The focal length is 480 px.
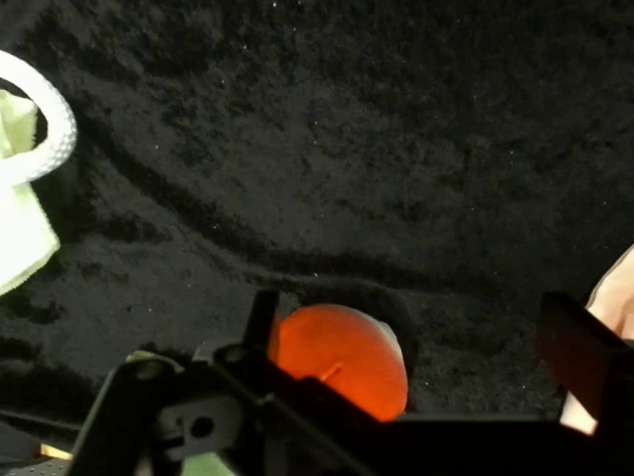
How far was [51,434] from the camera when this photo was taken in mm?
310

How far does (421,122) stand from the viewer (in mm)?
251

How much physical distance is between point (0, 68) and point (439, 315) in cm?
27.7

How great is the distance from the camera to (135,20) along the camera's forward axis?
26.0 cm

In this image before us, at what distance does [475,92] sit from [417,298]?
0.11 m

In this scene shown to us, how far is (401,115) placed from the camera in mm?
251

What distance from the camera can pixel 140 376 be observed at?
103 millimetres

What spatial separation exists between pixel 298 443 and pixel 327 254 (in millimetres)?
189

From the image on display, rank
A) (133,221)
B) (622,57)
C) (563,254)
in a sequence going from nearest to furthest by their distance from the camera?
(622,57), (563,254), (133,221)

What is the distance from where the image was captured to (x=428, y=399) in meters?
0.29

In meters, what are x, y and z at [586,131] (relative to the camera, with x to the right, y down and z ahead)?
(0.133, -0.053, 0.239)

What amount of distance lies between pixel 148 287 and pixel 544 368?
0.23 meters

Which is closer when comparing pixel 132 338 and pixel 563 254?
pixel 563 254

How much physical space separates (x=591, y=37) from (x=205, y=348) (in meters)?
0.26

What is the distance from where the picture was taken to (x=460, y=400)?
283 mm

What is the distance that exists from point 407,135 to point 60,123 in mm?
184

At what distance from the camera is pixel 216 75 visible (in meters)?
0.26

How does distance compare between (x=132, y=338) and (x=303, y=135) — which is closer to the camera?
(x=303, y=135)

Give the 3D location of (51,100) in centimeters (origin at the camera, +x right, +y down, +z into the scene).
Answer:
(-14.5, -7.5, 26.5)

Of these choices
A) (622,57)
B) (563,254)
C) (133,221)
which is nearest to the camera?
(622,57)

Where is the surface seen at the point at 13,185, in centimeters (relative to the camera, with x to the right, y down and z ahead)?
(-15.3, -2.6, 24.5)

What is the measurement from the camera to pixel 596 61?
0.761 feet

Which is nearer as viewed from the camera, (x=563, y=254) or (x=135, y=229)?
(x=563, y=254)
